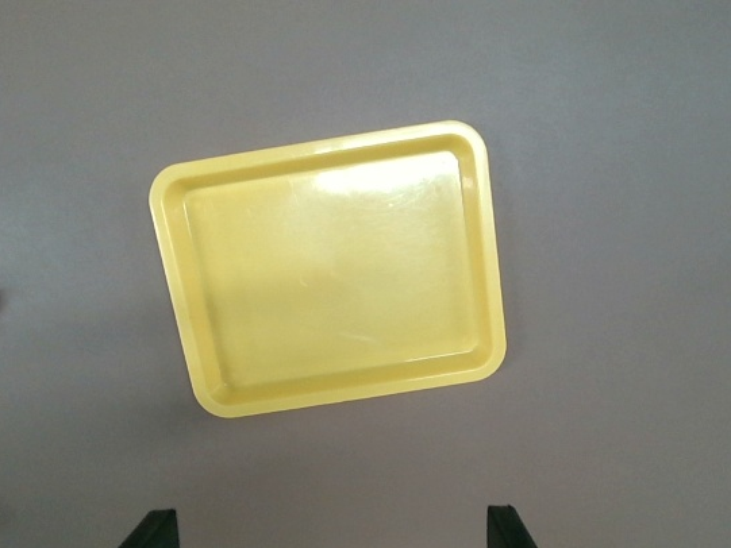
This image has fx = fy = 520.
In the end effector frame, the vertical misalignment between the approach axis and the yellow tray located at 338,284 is 5.8 centimetres up.
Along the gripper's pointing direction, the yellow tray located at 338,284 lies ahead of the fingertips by 40.2 centimetres.
